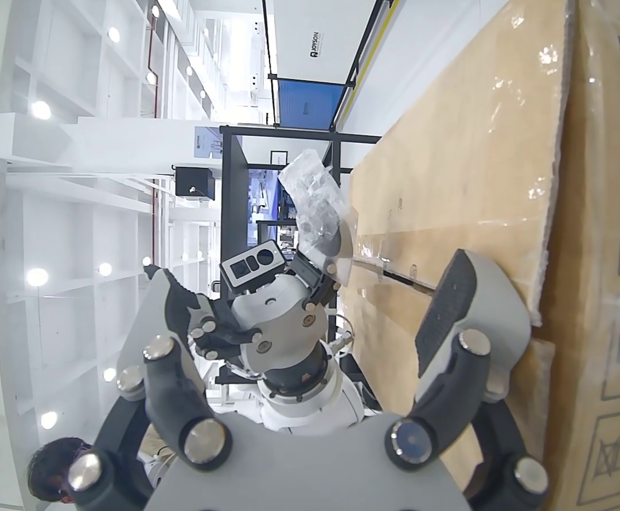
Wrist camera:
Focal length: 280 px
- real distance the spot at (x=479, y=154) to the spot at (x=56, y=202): 460.6 centimeters
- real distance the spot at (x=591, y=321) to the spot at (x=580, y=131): 5.4 centimeters
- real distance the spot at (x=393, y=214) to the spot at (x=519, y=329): 13.5 centimeters
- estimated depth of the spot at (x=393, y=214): 20.0 centimeters
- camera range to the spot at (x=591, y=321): 7.1 centimeters
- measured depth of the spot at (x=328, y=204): 18.5 centimeters
